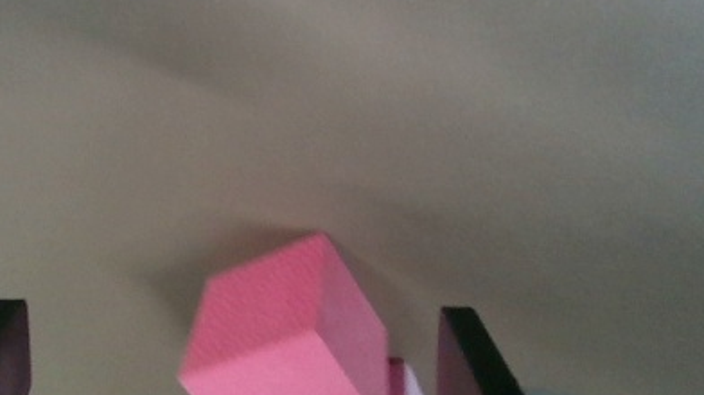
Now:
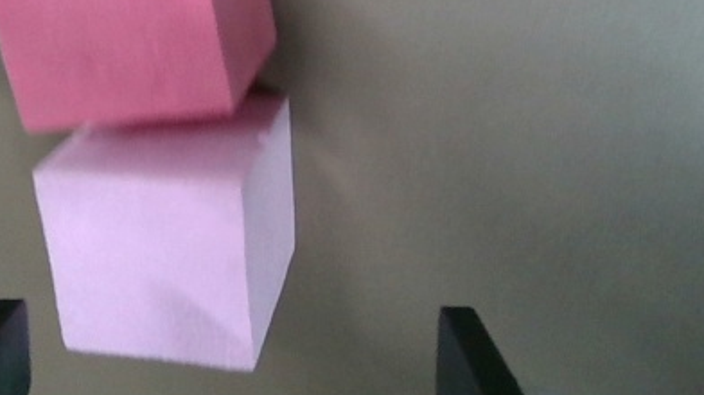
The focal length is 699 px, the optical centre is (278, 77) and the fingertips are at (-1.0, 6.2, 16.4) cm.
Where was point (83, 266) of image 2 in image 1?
out of view
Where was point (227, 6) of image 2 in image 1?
[356, 367]
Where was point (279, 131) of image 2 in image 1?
[411, 394]
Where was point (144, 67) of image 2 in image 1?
out of view
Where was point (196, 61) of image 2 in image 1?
out of view
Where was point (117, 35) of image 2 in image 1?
out of view
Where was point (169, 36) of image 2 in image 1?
out of view
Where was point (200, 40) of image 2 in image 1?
out of view
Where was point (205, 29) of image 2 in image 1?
out of view
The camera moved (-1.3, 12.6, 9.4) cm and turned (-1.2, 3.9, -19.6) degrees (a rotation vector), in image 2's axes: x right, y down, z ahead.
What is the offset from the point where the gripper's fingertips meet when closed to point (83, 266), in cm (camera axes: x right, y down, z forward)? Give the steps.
In image 1: out of view, so can't triangulate
Estimated depth ≈ 19.3 cm
Right of the camera = (x − centre x) × depth ÷ focal length = (83 − 278) × 19.3 ÷ 699 = -5.4 cm
Down from the camera = (y − centre y) × depth ÷ focal length = (266 − 77) × 19.3 ÷ 699 = 5.2 cm
From the fingertips = (right, down, depth) − fingertips = (-5.4, 5.2, 19.3) − (-1.0, 6.2, 16.4) = (-4.4, -1.0, 2.9) cm
Between the fingers? no
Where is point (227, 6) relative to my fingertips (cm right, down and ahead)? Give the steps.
In image 1: (356, 367)
Lens distortion: small
Corrected for the turn = (356, 367) rotated by (1.2, -3.9, 19.6) degrees = (210, 351)
Disparity in y = 351 − 6 = 345 px
Pixels from centre = 351 − 77 = 274 px
Depth = (focal length × move down − pixels from centre × move ahead) ÷ disparity = (699 × 12.6 − 274 × 9.4) ÷ 345 = (8807.4 − 2575.6) ÷ 345 = 6231.8 ÷ 345 = 18.1 cm
Right of the camera = (x − centre x) × depth ÷ focal length = (227 − 278) × 18.1 ÷ 699 = -1.3 cm
Down from the camera = (y − centre y) × depth ÷ focal length = (6 − 77) × 18.1 ÷ 699 = -1.8 cm
From the fingertips = (right, down, depth) − fingertips = (-1.3, -1.8, 18.1) − (-1.0, 6.2, 16.4) = (-0.3, -8.0, 1.7) cm
Between the fingers? no
